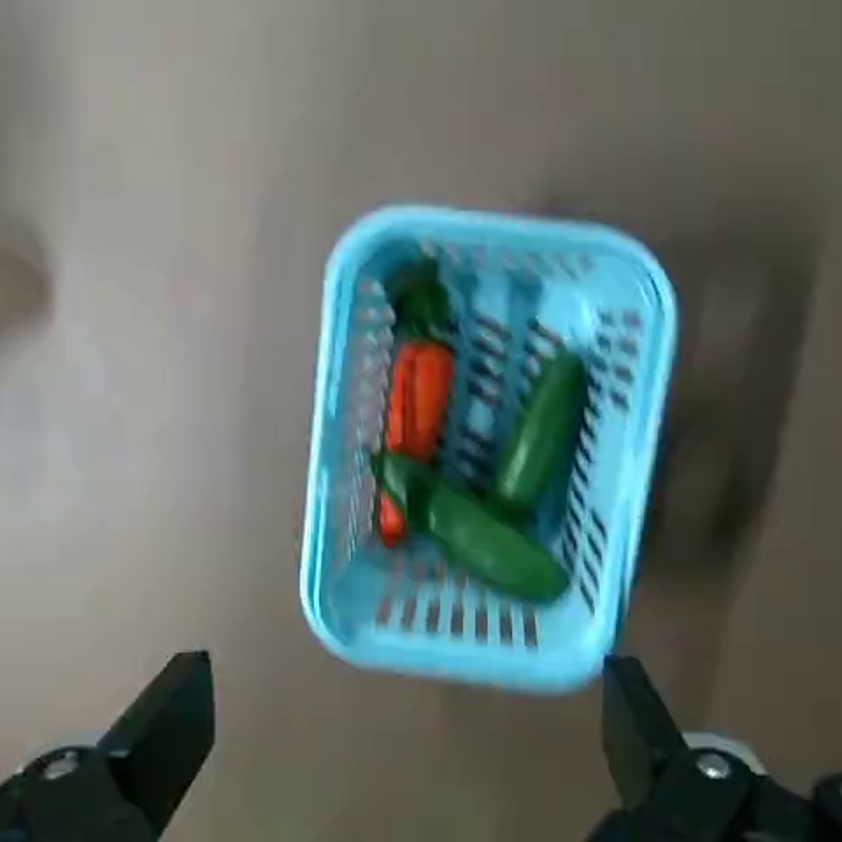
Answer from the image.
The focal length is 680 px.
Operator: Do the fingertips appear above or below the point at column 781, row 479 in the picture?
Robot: In the picture, the fingertips are below the point at column 781, row 479.
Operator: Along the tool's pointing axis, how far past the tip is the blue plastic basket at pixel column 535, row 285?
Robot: 0.388 meters.
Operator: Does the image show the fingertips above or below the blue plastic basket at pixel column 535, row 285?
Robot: In the image, the fingertips are below the blue plastic basket at pixel column 535, row 285.
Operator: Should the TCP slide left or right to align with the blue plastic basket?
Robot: Easy: right.
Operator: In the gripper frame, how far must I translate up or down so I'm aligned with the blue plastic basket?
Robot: Looks like 0.118 meters up.
